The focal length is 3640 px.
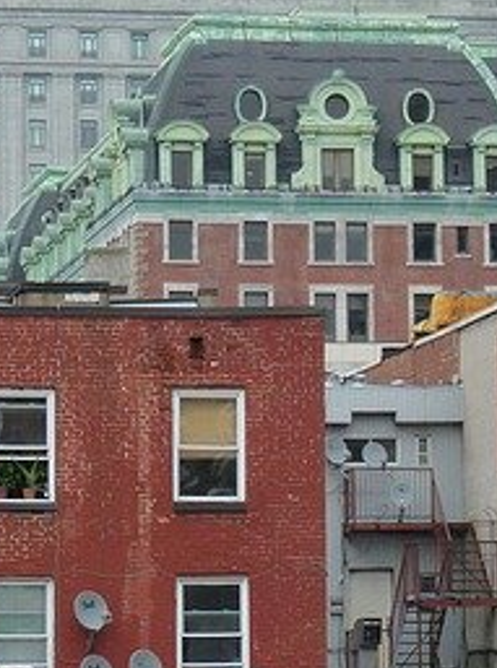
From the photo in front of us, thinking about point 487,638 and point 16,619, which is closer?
point 16,619

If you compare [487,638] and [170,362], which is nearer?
[170,362]

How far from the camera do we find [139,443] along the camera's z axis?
5583 centimetres

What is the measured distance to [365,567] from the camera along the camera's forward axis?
77432mm

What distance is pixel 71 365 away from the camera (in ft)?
183

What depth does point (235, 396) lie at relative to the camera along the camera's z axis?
184 feet

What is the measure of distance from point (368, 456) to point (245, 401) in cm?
1999

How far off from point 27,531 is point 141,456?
2.10 m

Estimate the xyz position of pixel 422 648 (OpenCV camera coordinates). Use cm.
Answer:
(362, 654, 7576)

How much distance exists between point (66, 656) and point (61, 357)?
4556 millimetres

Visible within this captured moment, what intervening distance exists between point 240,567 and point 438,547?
20185 mm

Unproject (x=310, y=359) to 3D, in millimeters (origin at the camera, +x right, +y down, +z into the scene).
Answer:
(967, 403, 56366)

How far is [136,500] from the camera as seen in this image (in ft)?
183

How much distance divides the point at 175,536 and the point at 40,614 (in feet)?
7.82

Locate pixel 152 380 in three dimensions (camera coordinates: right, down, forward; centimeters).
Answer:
(-148, 72, 5596)

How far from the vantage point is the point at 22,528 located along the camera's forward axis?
2181 inches

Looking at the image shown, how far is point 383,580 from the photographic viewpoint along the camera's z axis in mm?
77806

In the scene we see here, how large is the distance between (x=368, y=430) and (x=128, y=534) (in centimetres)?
2191

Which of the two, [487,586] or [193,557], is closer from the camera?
[193,557]

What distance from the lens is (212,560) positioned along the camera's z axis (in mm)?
55824

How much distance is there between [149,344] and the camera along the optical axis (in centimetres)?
5598
